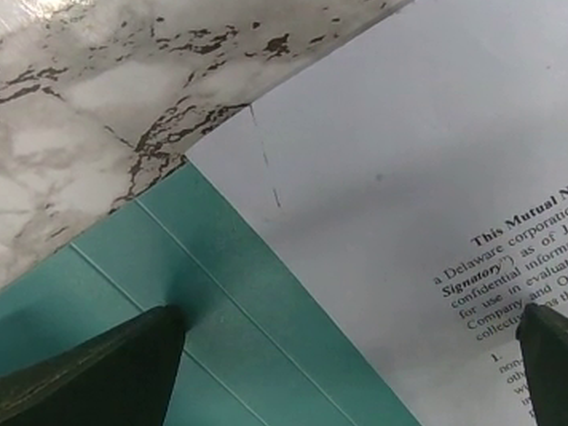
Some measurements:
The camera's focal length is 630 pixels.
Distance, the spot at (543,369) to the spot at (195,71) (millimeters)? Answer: 94mm
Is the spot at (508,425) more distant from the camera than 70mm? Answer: Yes
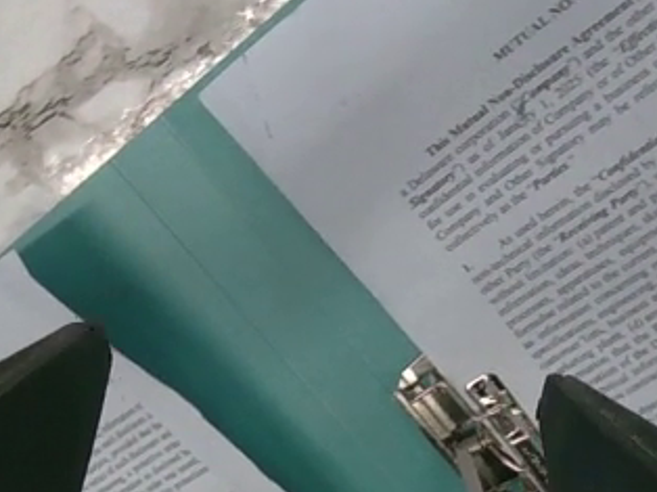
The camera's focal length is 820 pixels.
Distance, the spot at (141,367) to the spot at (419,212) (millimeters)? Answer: 104mm
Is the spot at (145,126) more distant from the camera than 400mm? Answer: No
